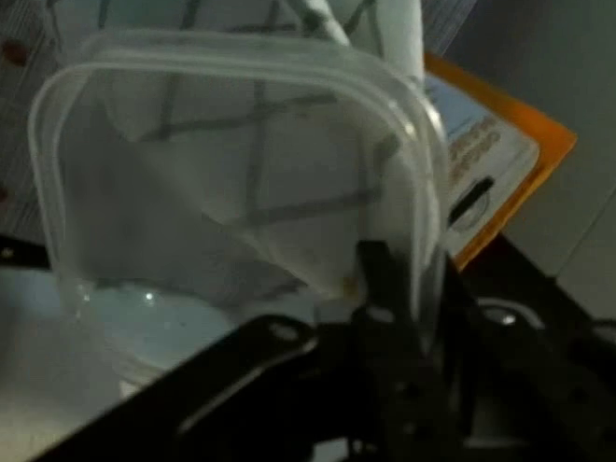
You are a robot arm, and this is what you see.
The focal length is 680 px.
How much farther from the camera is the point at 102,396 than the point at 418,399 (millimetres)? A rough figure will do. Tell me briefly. The point at 102,396 sits 353 millimeters further back.
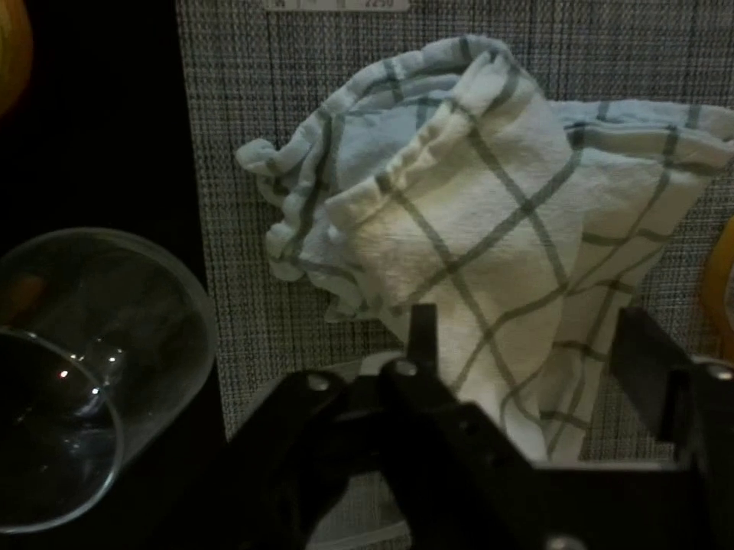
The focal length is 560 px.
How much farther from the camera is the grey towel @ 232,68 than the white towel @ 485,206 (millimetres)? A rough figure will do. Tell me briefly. The grey towel @ 232,68 sits 37 millimeters further back.
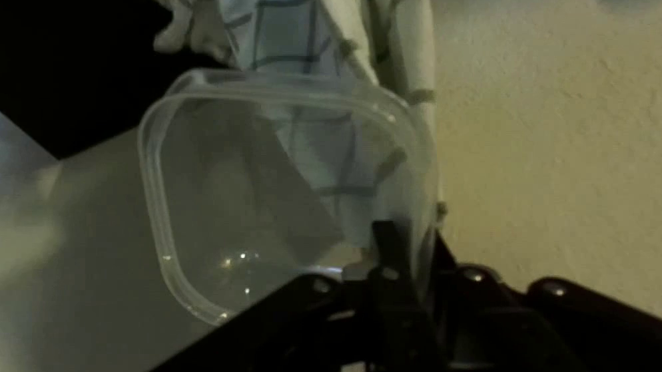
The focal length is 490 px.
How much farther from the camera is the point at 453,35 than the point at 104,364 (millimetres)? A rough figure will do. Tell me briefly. The point at 453,35 sits 78 millimeters further back.
